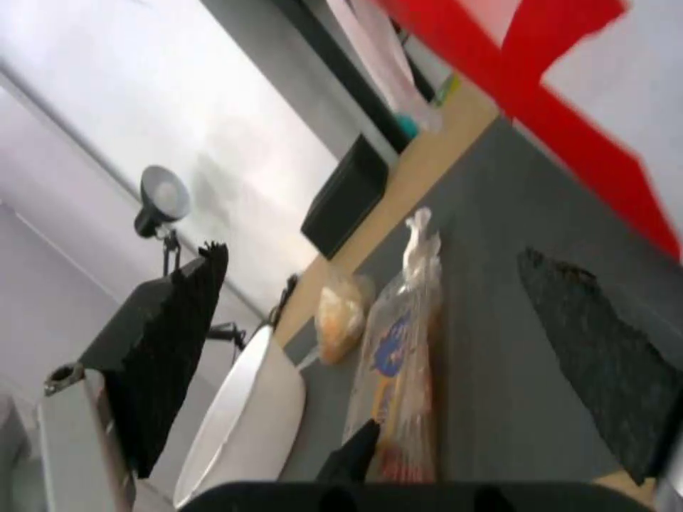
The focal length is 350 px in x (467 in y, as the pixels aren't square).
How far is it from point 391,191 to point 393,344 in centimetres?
40.8

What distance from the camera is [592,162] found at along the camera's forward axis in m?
0.166

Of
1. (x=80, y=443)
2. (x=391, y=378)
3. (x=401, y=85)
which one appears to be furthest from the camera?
(x=391, y=378)

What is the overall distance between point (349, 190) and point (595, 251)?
55.6cm

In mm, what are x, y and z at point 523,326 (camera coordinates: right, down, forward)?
(145, 43, 276)

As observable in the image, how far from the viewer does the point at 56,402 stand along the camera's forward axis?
6.5 centimetres

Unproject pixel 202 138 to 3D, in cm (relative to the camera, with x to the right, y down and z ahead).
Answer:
(-39.4, -24.8, 96.9)

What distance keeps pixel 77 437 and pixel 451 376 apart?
29.6 cm

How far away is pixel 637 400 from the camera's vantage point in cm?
7.4

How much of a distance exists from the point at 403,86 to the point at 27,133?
132.8 cm

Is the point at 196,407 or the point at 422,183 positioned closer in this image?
the point at 422,183

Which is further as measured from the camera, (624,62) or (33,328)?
(33,328)

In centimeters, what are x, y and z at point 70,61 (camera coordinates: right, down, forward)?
(-74.5, -40.0, 94.0)

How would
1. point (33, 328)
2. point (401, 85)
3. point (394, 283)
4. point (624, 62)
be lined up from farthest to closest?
1. point (33, 328)
2. point (394, 283)
3. point (401, 85)
4. point (624, 62)

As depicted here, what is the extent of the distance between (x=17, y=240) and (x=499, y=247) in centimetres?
152.1

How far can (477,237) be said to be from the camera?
38.6cm

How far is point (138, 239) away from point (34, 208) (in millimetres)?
391

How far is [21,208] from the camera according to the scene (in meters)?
1.205

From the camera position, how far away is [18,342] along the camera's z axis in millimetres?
1086

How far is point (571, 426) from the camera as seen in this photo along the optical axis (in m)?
0.210

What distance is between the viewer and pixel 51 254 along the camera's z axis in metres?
1.226

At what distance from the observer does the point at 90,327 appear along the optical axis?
1.224 metres

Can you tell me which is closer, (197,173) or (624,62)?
(624,62)
